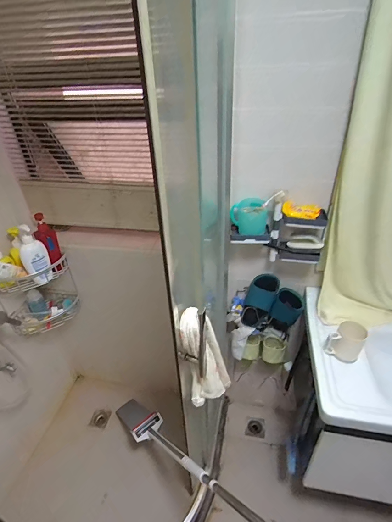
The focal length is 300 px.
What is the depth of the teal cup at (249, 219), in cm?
98.4
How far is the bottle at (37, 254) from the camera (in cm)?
114.1
